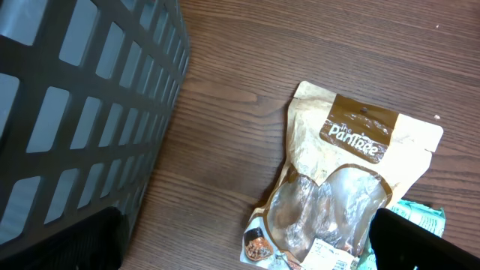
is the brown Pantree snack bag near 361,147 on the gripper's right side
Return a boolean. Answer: true
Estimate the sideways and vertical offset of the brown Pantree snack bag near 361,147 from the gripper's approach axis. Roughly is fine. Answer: 13 centimeters right / 5 centimeters down
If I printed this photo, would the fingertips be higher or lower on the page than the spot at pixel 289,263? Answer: higher
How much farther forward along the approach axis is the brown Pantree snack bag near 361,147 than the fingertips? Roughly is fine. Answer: about 16 centimeters
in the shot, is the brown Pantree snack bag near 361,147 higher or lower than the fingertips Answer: higher
